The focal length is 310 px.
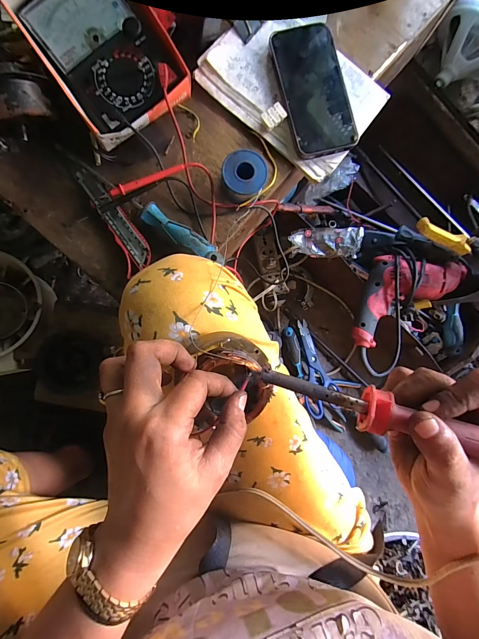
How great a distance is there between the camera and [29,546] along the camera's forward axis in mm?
302

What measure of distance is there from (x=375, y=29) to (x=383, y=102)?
0.374ft

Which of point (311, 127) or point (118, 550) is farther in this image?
point (311, 127)

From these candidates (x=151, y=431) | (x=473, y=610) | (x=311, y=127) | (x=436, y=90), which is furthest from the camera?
(x=436, y=90)

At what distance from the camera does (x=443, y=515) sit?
8.70 inches

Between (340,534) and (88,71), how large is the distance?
58.7 centimetres

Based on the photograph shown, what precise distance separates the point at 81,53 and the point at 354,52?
345 millimetres

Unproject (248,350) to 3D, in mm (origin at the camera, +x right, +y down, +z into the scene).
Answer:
(7, 25, 248)

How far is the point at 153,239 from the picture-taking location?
405 mm

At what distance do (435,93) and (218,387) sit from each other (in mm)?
689

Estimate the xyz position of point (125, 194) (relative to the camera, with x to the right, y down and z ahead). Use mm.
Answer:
(-133, -147, 363)

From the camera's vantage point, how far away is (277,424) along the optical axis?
30.7 centimetres

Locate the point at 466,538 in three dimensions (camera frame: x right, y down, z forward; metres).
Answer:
(0.166, 0.161, 0.228)

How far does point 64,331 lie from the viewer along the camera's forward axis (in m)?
0.51

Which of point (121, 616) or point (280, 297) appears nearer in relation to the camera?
point (121, 616)

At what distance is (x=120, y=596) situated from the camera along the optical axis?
0.19 metres

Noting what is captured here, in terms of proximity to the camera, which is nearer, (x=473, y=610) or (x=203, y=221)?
(x=473, y=610)

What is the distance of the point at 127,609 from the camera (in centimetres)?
18.9

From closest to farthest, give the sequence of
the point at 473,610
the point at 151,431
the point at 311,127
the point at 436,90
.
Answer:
the point at 151,431
the point at 473,610
the point at 311,127
the point at 436,90

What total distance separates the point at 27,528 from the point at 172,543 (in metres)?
0.22

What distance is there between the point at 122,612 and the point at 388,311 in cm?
55.5

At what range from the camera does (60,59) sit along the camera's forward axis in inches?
13.06

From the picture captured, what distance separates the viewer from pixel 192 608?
22.9 centimetres
